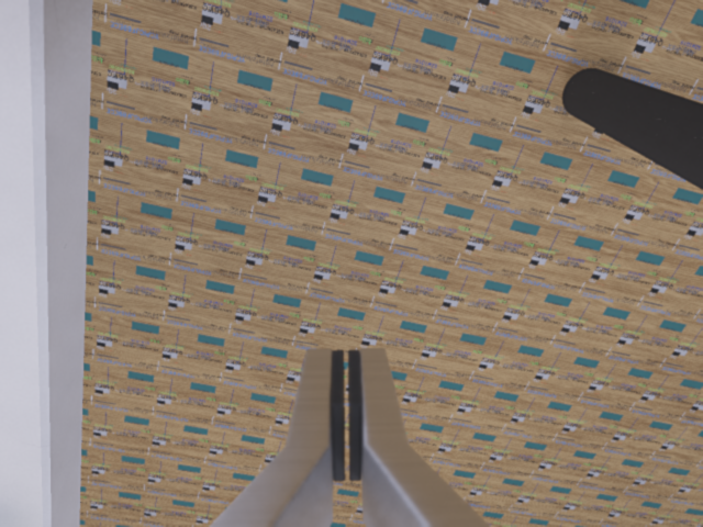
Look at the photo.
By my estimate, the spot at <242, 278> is one hundred thirteen centimetres from the camera.
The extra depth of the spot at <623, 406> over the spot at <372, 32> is forty-five centimetres.
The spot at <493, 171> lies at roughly one hundred three centimetres from the camera.
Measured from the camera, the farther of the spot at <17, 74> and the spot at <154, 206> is the spot at <154, 206>.
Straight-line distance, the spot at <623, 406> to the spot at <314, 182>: one hundred centimetres.
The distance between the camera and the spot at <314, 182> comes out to one hundred three centimetres.
